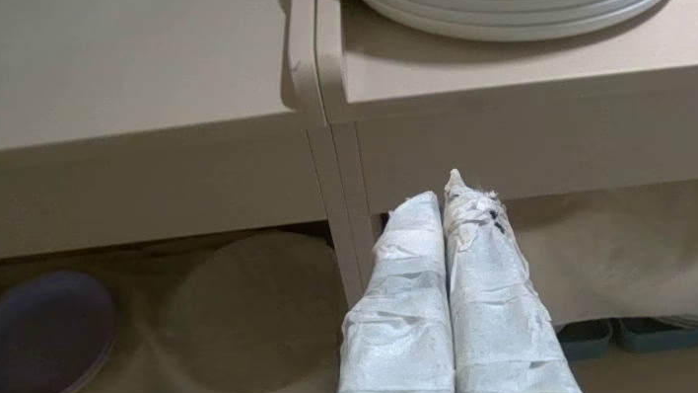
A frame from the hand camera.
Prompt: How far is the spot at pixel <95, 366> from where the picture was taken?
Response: About 29.4 inches

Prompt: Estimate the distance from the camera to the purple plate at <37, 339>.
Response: About 31.6 inches

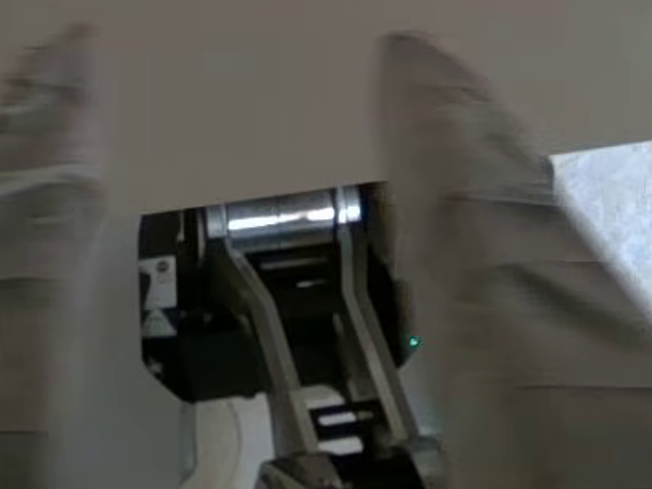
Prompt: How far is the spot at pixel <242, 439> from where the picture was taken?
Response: About 56.9 inches

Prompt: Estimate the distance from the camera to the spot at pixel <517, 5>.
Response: About 10.2 inches

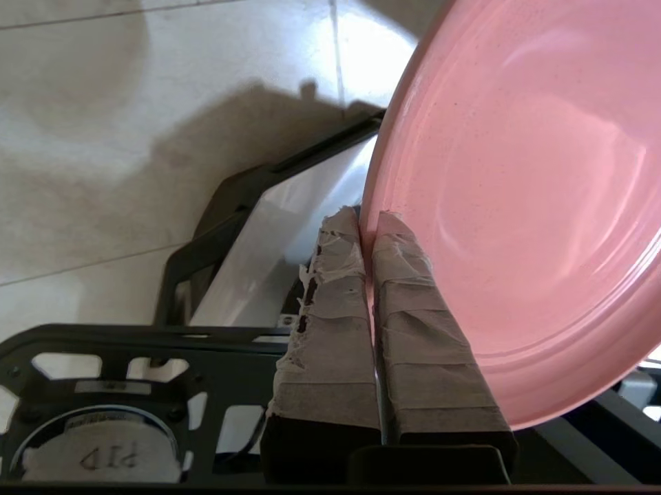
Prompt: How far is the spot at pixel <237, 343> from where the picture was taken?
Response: About 11.3 inches

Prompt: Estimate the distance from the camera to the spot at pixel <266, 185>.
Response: About 18.6 inches

